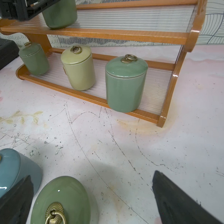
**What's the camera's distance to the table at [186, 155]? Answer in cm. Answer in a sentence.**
Measured from the camera, the table at [186, 155] is 25.7 cm away.

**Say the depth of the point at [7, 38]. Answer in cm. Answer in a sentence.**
From the lens, the point at [7, 38] is about 58.6 cm away.

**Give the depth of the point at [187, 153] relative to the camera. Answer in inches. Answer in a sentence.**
Relative to the camera, the point at [187, 153] sits at a depth of 10.2 in.

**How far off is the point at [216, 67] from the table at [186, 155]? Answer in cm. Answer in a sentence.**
From the table at [186, 155] to the point at [216, 67] it is 26.6 cm.

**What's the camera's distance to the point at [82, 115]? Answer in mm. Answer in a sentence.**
The camera is separated from the point at [82, 115] by 319 mm.

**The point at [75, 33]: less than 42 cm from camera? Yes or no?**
yes

